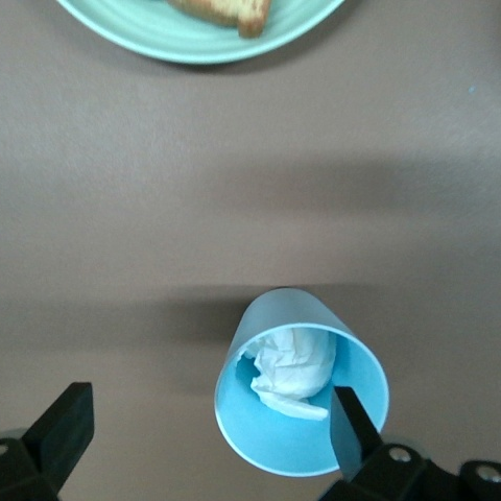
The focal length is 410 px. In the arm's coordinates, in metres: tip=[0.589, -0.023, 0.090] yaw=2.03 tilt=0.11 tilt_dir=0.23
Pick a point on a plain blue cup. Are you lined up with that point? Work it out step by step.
Plain blue cup: pixel (287, 446)
Spot straight below the gripper: (216, 381)
Error right in the picture: about 0.033 m
Error up in the picture: about -0.040 m
Picture right, in the arm's axes = (cos(yaw), sin(yaw)) = (cos(2.03), sin(2.03)) = (-0.443, 0.896)
Picture up, in the arm's axes = (-sin(yaw), cos(yaw)) = (-0.896, -0.443)
Move = error right * picture right + error up * picture up = 0.033 * (-0.443, 0.896) + (-0.040) * (-0.896, -0.443) = (0.021, 0.047) m
Goal = tip + move = (0.589, -0.023) + (0.021, 0.047) = (0.610, 0.024) m
Distance to move = sqrt(0.021^2 + 0.047^2) = 0.051 m
Lined up (within 0.02 m)? 0.051 >= 0.02, so no
